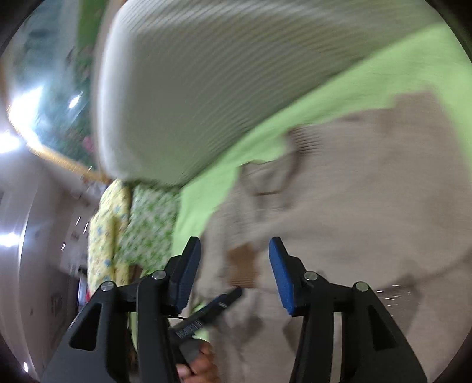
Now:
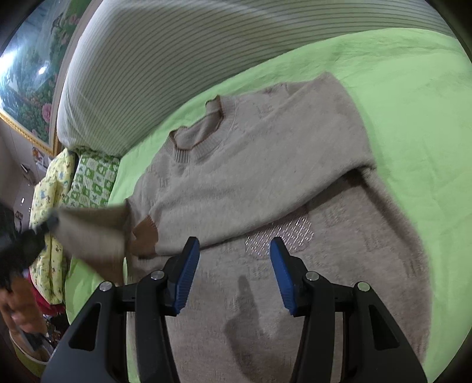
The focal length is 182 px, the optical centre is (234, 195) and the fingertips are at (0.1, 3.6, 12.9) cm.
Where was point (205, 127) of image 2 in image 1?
[286, 172]
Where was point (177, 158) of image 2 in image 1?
[255, 201]
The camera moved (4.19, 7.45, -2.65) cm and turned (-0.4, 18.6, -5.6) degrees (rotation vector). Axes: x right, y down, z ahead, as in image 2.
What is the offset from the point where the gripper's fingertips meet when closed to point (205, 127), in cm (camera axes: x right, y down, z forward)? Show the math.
Match in image 1: (286, 172)
Lens distortion: too large to triangulate
Depth by eye ≈ 28.9 cm
Right of the camera ≈ -4.9 cm
Down from the camera ≈ -11.4 cm
Offset = (right, down, depth) - fingertips = (-4.9, -11.4, 28.9) - (0.1, 3.6, 12.9) = (-5.0, -15.0, 16.0) cm
Would closing now pinch that exact spot? no
